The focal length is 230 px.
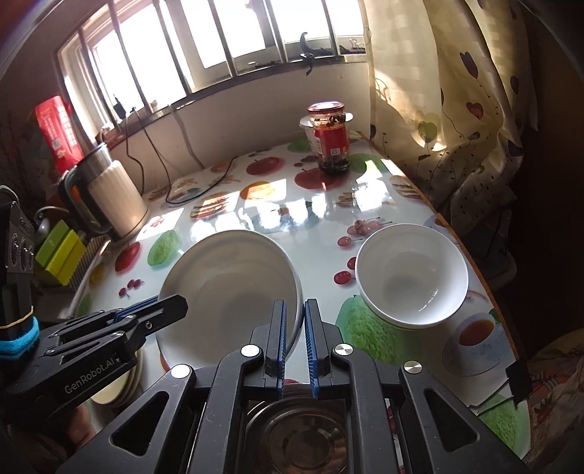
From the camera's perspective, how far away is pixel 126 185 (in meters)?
0.414

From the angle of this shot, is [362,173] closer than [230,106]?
Yes

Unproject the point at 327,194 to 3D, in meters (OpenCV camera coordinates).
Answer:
(0.062, -0.091, 0.377)

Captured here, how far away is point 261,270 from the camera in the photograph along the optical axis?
0.159 m

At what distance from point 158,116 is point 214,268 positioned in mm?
619

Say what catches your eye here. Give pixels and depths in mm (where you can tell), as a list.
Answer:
- steel bowl [303, 440]
- curtain [455, 121]: 356 mm
- smaller white bowl [412, 276]: 213 mm

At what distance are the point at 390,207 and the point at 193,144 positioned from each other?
57.4 cm

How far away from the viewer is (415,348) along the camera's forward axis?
0.604 ft

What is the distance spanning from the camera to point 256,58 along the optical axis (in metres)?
0.458

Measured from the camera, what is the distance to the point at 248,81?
1.552 ft

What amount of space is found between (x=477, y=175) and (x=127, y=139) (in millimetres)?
971

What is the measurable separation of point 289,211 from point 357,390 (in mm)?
328

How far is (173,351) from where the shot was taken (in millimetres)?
130

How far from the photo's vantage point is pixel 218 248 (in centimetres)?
16.6

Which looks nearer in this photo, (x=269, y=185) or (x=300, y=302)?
(x=300, y=302)

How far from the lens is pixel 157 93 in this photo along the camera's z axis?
462 millimetres

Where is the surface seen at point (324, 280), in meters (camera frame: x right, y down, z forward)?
(0.040, 0.040, 0.266)

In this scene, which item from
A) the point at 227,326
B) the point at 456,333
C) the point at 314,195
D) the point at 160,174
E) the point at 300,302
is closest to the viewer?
the point at 300,302
